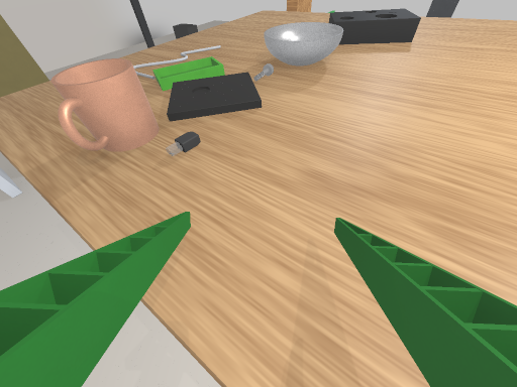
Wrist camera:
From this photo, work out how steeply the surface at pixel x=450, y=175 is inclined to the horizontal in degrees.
0
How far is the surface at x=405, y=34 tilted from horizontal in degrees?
90
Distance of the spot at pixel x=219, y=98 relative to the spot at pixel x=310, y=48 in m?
0.19
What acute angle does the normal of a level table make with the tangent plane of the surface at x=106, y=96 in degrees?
1
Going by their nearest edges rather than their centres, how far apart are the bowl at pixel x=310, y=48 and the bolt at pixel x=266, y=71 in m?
0.03
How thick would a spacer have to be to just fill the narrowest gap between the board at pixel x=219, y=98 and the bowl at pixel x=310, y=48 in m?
0.07
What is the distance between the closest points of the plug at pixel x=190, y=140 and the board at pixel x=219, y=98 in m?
0.06
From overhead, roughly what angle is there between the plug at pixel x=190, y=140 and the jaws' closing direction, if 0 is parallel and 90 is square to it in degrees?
50
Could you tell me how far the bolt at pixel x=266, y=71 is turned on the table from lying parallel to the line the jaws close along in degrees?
62
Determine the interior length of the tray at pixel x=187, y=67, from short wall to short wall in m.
0.11
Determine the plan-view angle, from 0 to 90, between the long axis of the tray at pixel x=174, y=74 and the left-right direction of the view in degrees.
28
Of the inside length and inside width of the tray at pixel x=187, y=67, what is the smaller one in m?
0.05
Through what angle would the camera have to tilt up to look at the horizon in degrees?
48
